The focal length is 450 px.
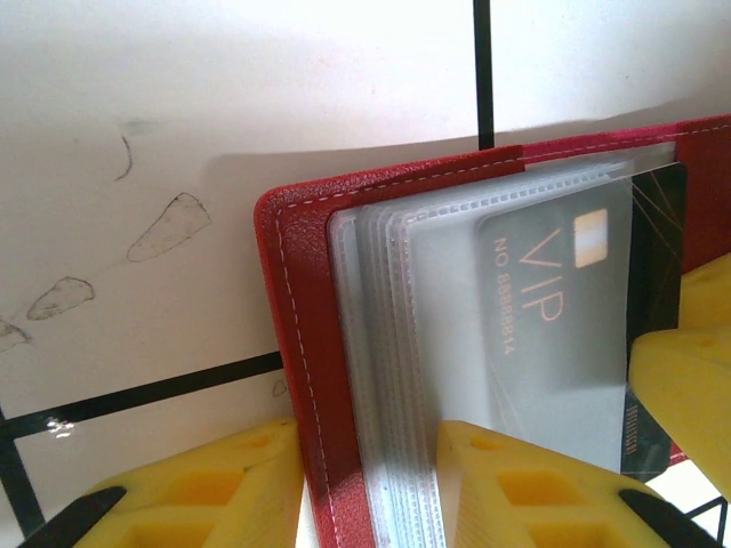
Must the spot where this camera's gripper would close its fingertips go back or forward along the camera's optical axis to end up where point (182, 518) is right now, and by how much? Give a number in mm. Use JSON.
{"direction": "back", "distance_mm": 36}

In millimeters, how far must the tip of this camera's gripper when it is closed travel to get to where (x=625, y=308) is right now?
64

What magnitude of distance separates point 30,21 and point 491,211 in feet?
0.257

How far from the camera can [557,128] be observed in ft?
0.332

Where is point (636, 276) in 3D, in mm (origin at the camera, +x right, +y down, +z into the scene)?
(61, 0, 100)

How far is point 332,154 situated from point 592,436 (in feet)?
0.296

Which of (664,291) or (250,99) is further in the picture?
(664,291)

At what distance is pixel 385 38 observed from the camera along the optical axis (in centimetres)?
8.3

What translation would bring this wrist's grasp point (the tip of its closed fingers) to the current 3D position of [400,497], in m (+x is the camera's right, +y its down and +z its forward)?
(0.006, 0.013, 0.002)

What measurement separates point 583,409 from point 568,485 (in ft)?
0.147

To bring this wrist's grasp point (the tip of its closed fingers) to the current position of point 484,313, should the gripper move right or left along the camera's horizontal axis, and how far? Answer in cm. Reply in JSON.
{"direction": "right", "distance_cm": 2.2}

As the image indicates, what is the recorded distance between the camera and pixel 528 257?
8.8 cm

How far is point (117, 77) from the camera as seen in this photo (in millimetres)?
70

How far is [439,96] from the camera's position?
0.090 meters

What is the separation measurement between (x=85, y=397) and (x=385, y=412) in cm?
5.5

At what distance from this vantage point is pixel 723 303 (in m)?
0.108

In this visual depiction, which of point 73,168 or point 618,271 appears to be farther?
point 618,271

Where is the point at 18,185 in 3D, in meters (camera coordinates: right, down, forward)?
(-0.053, -0.014, 0.069)

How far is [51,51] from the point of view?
6.7cm

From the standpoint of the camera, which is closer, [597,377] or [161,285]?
[161,285]

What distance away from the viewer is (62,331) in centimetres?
7.6

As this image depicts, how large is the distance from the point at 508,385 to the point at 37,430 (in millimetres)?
90

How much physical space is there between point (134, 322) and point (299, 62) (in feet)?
0.179

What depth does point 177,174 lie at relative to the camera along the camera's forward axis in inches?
3.01

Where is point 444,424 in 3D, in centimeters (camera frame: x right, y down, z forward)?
(1.6, 2.8, 8.6)
